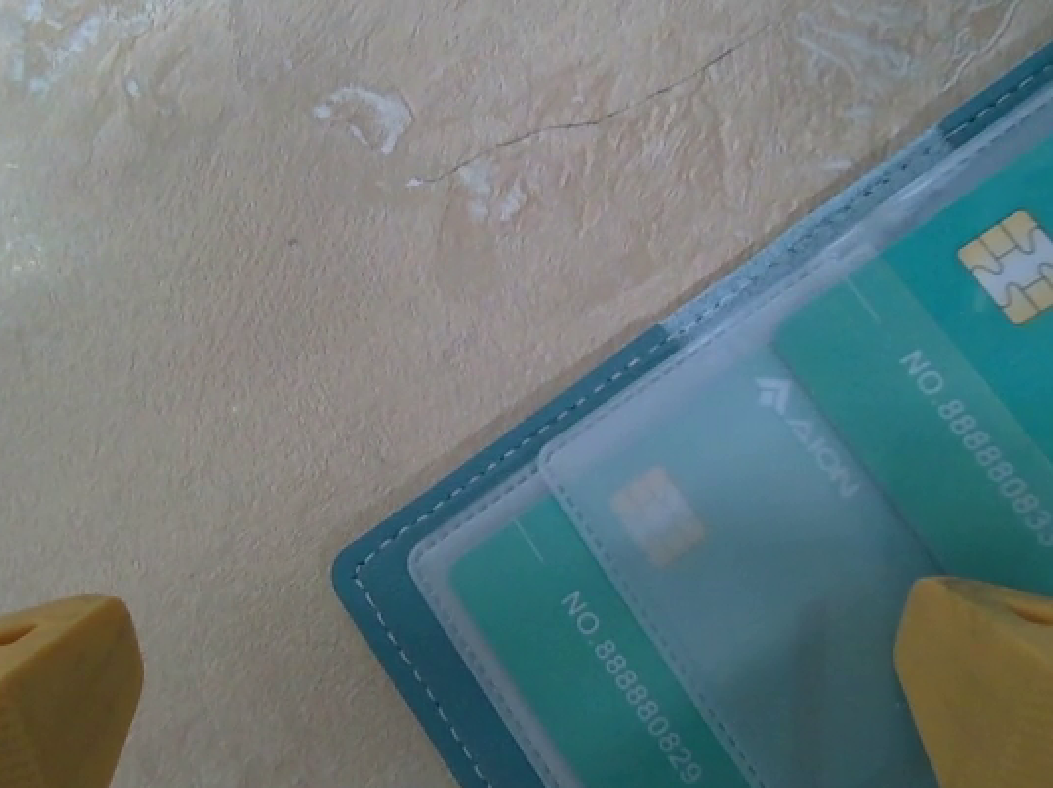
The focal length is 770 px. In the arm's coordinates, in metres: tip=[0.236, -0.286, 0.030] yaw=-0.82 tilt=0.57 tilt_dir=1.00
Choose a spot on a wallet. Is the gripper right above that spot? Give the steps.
Wallet: at (633, 615)
Where the gripper would land: (523, 597)
Offset right in the picture ≈ 0.014 m
Offset up in the picture ≈ -0.002 m
Picture right, in the arm's axes = (cos(yaw), sin(yaw)) = (cos(-0.82), sin(-0.82)) = (0.682, -0.731)
Picture up, in the arm's axes = (-sin(yaw), cos(yaw)) = (0.731, 0.682)
Move = offset right · picture right + offset up · picture up = 0.014 · (0.682, -0.731) + (-0.002) · (0.731, 0.682) = (0.008, -0.012) m
Goal = tip + move = (0.236, -0.286) + (0.008, -0.012) = (0.244, -0.298) m
Length of the move = √(0.008² + (-0.012)²) = 0.014 m
Lined up (within 0.02 m)? 0.014 < 0.02, so yes
